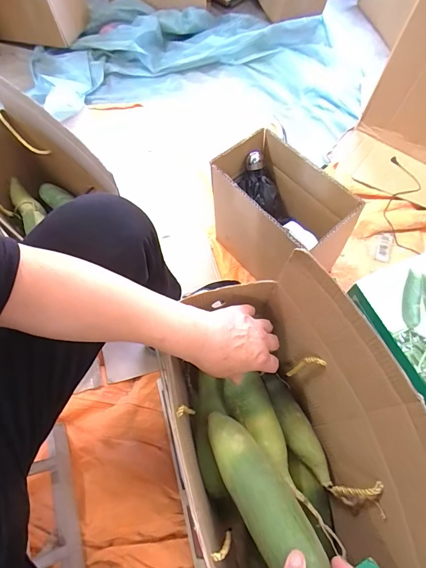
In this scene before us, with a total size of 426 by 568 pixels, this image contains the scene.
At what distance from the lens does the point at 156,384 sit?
705 mm

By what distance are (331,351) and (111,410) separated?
487 mm

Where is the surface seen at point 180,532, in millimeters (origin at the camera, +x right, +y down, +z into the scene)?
(-57, 438, 604)

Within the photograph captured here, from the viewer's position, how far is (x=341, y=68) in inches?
46.39

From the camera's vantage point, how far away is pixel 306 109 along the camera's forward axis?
107.0 centimetres

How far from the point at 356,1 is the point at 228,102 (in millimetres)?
769

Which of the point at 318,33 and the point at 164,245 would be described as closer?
the point at 164,245

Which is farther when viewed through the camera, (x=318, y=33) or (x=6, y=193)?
(x=318, y=33)

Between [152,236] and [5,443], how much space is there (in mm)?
273

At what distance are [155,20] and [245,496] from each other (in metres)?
1.374

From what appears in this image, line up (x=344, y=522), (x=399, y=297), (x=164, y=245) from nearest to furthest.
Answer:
(x=344, y=522) → (x=399, y=297) → (x=164, y=245)

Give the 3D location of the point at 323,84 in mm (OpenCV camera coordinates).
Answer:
(373, -669, 1152)

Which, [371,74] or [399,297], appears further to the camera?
[371,74]

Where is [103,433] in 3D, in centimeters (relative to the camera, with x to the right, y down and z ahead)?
(-21.4, 29.1, 66.8)

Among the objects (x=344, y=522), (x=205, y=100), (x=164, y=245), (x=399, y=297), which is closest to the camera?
(x=344, y=522)

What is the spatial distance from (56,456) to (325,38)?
1525 mm

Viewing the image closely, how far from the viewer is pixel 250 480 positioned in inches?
14.85

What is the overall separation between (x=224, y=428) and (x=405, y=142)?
1.006 meters

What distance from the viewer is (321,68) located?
3.876 ft

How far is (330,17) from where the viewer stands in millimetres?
1272

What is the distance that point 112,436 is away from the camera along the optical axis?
66.7cm

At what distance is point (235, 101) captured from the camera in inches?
48.34

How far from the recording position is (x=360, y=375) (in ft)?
1.129
